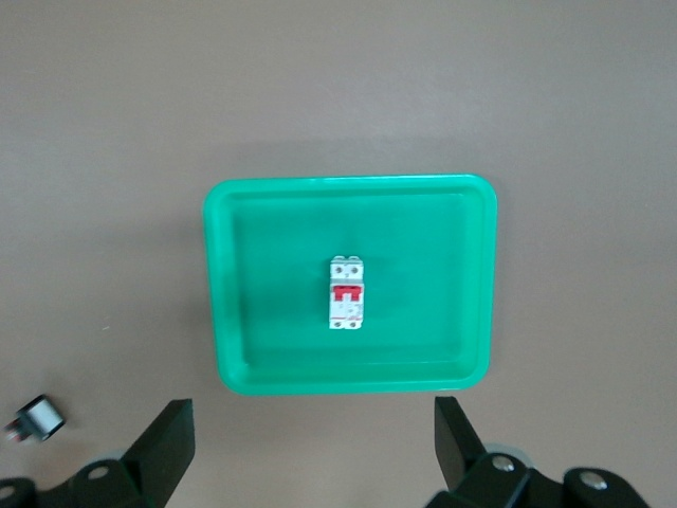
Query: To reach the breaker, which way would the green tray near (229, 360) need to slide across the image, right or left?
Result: Right
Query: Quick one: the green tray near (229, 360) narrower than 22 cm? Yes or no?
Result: No
